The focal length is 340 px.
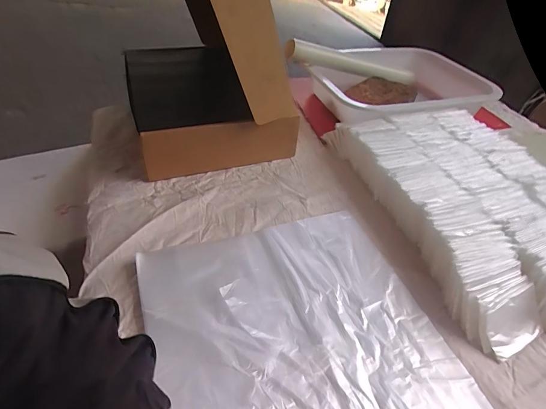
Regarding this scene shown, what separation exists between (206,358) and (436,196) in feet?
1.188

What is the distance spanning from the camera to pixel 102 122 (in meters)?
0.769

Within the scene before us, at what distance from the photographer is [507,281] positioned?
0.398m

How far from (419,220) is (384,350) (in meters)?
0.184

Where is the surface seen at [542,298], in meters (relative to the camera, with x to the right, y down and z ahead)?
(0.317, 0.110, 0.402)

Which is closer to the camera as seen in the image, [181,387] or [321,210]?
[181,387]

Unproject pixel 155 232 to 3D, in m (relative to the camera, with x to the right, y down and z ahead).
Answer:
(-0.160, 0.038, 0.468)

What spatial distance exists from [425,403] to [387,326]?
0.080m

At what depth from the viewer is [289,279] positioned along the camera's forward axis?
1.378 ft

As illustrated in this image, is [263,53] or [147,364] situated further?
[263,53]

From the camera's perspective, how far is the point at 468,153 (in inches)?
22.07

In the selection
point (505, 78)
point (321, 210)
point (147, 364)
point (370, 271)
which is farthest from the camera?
point (505, 78)

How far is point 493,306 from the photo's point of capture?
15.03 inches

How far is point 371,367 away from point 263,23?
1.457 ft

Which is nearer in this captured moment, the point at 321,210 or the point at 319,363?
the point at 319,363

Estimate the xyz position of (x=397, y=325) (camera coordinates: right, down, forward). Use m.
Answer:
(0.141, 0.138, 0.390)

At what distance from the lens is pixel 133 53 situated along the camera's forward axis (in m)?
0.684

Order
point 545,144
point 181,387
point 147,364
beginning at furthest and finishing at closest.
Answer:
point 545,144 > point 181,387 > point 147,364

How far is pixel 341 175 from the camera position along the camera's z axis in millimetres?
586

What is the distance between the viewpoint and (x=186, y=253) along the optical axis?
1.441 ft

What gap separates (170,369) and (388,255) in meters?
0.301

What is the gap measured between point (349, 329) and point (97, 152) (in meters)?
0.566

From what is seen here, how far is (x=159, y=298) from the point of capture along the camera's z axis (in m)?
0.386
